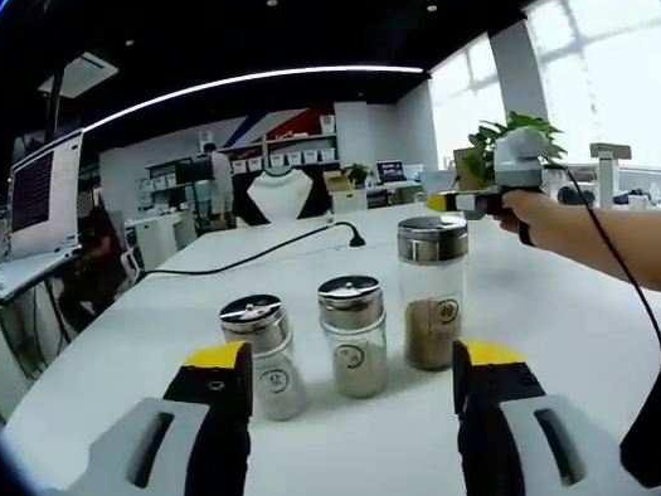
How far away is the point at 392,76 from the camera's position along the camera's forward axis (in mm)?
4242

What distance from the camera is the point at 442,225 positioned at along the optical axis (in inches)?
7.00

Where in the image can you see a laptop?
(44, 197)

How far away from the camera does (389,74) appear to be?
4.17 metres

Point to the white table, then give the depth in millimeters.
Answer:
(573, 306), 210 millimeters

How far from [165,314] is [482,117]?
3687 millimetres

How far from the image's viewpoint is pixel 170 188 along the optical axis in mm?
4780

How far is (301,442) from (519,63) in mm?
3304

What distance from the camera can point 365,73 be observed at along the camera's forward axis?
13.566ft

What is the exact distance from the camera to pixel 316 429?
6.18 inches

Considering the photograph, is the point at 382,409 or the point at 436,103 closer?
the point at 382,409

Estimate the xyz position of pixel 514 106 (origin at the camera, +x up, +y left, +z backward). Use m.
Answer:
(1.539, -2.002, -2.084)

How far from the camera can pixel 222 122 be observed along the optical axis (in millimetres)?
4761

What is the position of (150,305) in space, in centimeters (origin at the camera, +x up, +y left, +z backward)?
(-10.9, 32.9, -39.4)

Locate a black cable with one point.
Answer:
[257, 254]

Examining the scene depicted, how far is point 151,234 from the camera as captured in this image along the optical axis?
2754 millimetres

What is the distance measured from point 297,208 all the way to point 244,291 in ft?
2.85

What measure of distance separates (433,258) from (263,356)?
13.0 centimetres

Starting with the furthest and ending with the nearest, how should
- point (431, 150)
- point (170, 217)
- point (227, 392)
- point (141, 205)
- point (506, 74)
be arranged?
point (141, 205)
point (431, 150)
point (170, 217)
point (506, 74)
point (227, 392)

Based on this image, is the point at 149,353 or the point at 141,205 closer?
the point at 149,353
